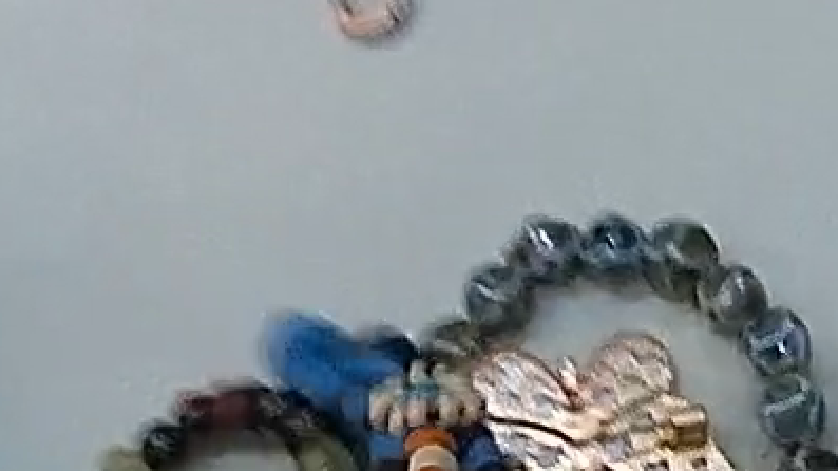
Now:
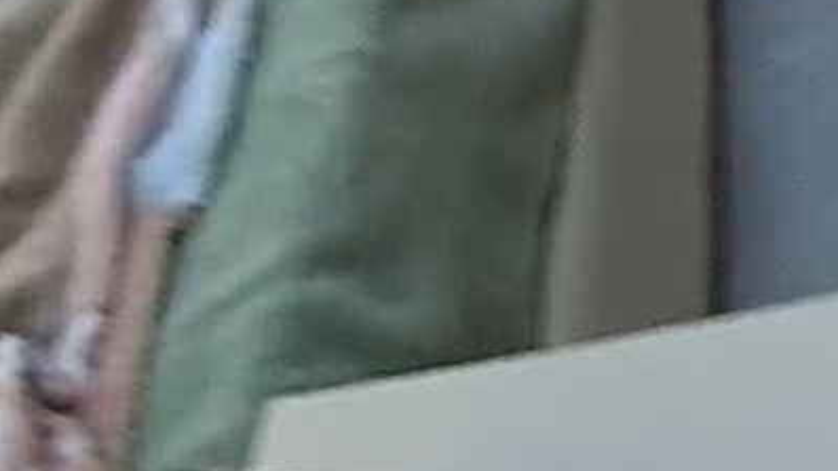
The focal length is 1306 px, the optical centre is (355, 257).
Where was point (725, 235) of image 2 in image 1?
out of view
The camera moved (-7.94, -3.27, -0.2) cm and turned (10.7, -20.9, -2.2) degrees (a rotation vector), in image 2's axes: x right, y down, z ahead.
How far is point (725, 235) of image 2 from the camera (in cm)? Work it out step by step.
Match in image 1: out of view, so can't triangulate
Estimated depth ≈ 91.7 cm
